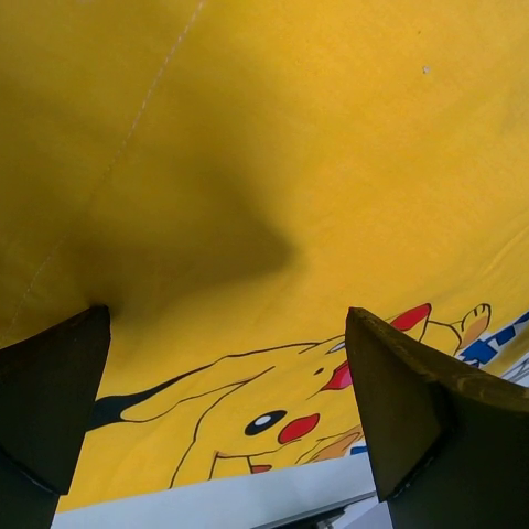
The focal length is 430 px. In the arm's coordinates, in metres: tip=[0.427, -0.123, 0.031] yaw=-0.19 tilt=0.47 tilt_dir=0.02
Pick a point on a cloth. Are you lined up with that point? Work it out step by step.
Cloth: at (260, 164)
Going straight down, the gripper lands at: (208, 291)
Gap right in the picture ≈ 0.019 m
Gap up in the picture ≈ 0.049 m
Picture right, in the arm's axes = (cos(yaw), sin(yaw)) = (cos(-0.19), sin(-0.19)) = (0.982, -0.189)
Picture up, in the arm's axes = (-sin(yaw), cos(yaw)) = (0.189, 0.982)
Move = gap right × picture right + gap up × picture up = 0.019 × (0.982, -0.189) + 0.049 × (0.189, 0.982) = (0.028, 0.045) m
Goal = tip + move = (0.427, -0.123) + (0.028, 0.045) = (0.455, -0.078) m
Distance to move = √(0.028² + 0.045²) = 0.053 m
Lined up (within 0.02 m)? 0.053 ≥ 0.02, so no
